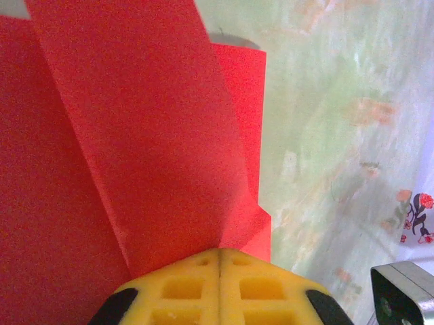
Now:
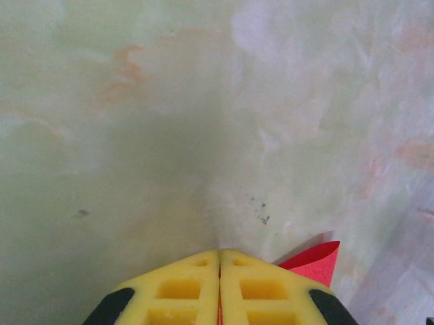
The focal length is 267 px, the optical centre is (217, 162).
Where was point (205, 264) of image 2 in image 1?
moved
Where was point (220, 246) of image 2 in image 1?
moved
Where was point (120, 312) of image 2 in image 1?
on the gripper
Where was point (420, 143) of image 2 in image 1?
[367, 0]
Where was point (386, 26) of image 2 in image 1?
out of view
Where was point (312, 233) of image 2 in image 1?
[225, 32]
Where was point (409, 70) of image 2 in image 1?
out of view
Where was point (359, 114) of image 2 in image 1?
out of view
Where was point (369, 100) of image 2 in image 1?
out of view
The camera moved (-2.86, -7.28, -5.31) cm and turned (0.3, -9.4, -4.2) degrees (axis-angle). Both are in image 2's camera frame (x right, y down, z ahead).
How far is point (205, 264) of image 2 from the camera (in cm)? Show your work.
Same point in image 1: it moved, so can't triangulate
Depth ≈ 7.9 cm
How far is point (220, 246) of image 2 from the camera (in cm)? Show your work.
Same point in image 1: it moved, so can't triangulate
Depth ≈ 9.5 cm
